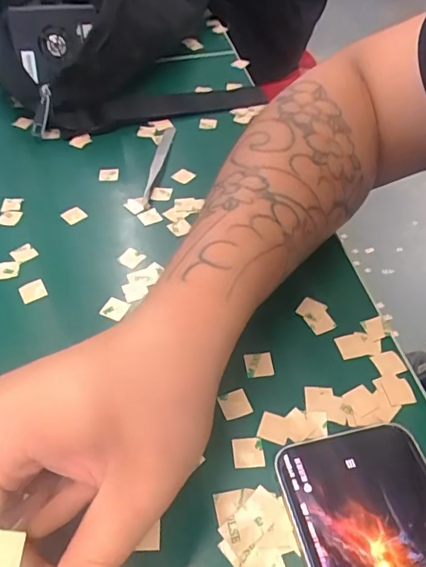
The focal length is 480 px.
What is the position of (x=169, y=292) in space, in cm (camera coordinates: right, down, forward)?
(-1.9, 0.4, 20.5)

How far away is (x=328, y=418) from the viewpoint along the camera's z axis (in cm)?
24.9

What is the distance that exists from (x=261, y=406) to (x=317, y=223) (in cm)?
10.6

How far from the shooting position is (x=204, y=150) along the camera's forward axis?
0.428 m

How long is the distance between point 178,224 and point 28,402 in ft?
0.726

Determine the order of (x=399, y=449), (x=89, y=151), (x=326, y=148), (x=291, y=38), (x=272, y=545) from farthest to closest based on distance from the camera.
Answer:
(x=291, y=38), (x=89, y=151), (x=326, y=148), (x=399, y=449), (x=272, y=545)

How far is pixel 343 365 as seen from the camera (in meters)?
0.273

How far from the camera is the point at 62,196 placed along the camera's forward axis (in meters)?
0.375

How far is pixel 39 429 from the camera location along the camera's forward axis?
149mm

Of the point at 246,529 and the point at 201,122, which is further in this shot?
the point at 201,122

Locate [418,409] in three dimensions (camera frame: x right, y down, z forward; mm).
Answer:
(109, 66, 253)

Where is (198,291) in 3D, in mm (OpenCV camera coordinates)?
(-6, 4, 202)

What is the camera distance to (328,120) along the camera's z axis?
28.7 centimetres

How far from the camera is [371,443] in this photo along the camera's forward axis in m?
0.232

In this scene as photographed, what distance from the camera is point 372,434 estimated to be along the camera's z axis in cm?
23.6

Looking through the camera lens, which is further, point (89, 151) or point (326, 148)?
point (89, 151)

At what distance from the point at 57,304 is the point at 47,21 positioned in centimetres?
26.6

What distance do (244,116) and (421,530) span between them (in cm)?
37.0

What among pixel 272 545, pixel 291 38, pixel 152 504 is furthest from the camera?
pixel 291 38

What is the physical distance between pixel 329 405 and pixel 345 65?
0.705 ft

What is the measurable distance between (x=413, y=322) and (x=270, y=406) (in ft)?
3.581

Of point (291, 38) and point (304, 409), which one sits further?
point (291, 38)

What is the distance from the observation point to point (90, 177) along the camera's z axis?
394mm
